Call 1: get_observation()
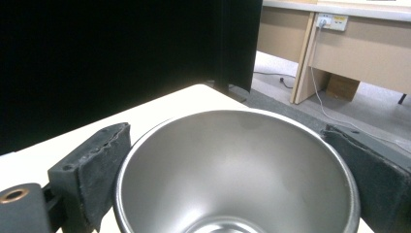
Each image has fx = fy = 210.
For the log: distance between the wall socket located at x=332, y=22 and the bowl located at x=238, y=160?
Approximately 5.1 ft.
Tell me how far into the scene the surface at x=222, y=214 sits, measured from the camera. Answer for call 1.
Approximately 0.4 ft.
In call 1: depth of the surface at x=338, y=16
Approximately 4.2 ft.
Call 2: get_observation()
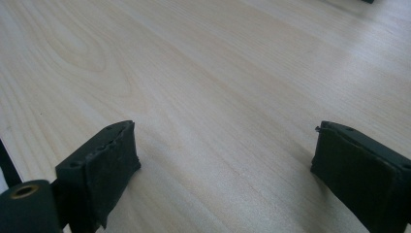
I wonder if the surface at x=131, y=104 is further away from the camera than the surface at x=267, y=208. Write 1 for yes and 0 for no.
1
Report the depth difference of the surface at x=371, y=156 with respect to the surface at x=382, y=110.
Approximately -0.2 ft.
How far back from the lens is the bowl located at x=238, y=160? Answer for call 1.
Approximately 0.4 ft.
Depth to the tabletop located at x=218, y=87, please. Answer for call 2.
Approximately 0.4 ft.
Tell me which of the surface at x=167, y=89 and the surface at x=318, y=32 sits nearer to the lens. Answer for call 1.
The surface at x=167, y=89.
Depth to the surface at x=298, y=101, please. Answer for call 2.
Approximately 0.4 ft.
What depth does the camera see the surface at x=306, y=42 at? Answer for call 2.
Approximately 0.5 ft.
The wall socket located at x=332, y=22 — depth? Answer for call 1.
Approximately 4.3 ft.
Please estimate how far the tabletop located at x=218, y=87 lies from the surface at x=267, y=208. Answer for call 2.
Approximately 0.2 ft.
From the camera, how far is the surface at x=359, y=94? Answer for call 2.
Approximately 0.4 ft.
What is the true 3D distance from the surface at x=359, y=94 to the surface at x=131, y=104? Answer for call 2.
Approximately 0.4 ft.
